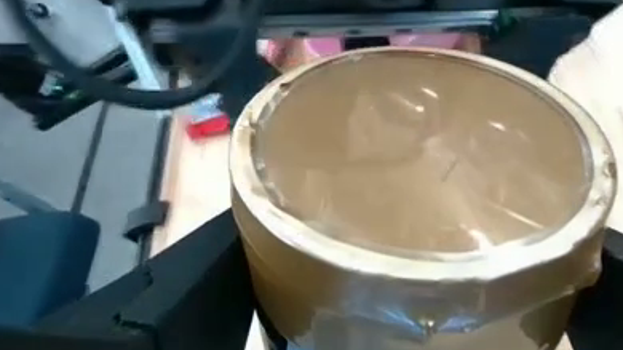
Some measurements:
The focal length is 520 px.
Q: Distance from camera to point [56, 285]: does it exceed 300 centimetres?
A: no
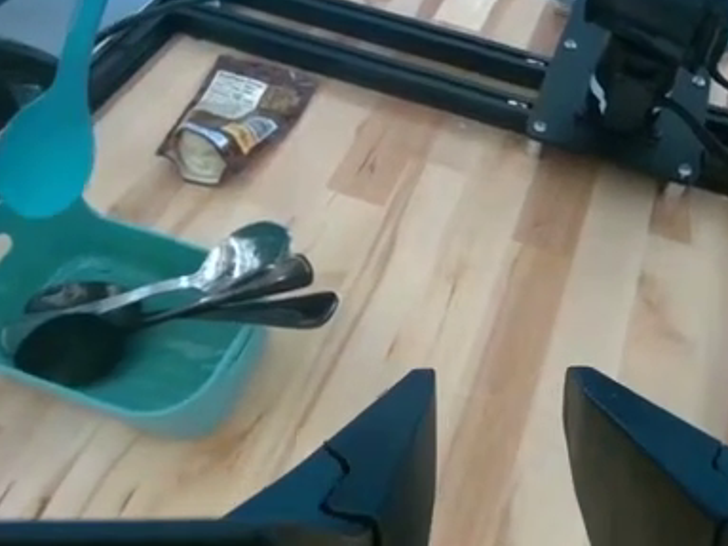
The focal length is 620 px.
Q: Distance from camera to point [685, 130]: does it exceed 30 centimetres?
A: yes
